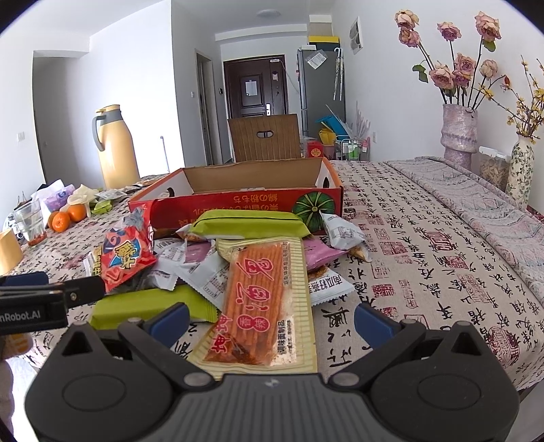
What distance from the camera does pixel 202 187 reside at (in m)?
0.564

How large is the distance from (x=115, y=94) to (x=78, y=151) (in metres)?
1.055

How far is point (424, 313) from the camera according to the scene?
8.02 inches

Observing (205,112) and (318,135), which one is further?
(205,112)

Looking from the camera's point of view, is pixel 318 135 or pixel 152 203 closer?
pixel 152 203

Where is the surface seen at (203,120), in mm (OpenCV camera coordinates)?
(-1054, -1901, 3418)

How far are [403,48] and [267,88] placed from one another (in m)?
3.803

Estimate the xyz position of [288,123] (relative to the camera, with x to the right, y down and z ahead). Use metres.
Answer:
(0.090, -0.687, 1.309)

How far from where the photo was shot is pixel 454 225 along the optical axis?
1.156 feet

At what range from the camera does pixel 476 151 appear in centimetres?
56.7

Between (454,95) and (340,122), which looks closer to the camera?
(454,95)

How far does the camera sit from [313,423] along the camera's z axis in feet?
0.138

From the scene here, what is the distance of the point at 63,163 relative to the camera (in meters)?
2.761

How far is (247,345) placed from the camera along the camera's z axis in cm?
17.5

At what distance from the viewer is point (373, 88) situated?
1639 millimetres

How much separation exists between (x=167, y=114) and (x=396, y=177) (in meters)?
2.810

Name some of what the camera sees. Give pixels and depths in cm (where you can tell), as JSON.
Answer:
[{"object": "open red cardboard box", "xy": [238, 204]}, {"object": "long orange spicy-strip packet", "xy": [262, 299], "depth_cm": 21.1}]

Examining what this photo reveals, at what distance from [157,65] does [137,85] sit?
35.5 cm
